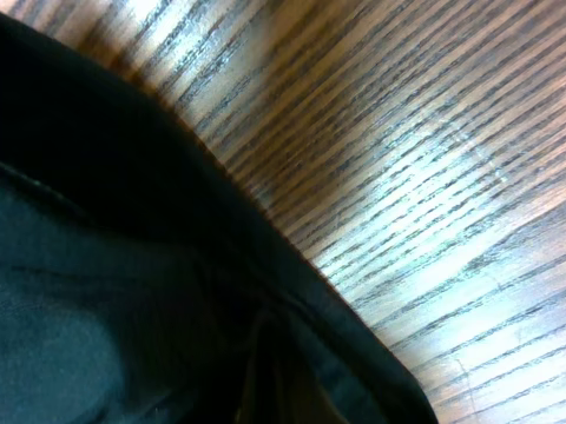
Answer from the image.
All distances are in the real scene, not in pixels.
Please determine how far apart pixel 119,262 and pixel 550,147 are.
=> 9.4 centimeters
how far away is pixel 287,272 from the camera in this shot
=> 8.9 centimeters
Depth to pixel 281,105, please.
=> 7.2 centimeters
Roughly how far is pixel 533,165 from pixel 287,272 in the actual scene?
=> 5.6 centimeters
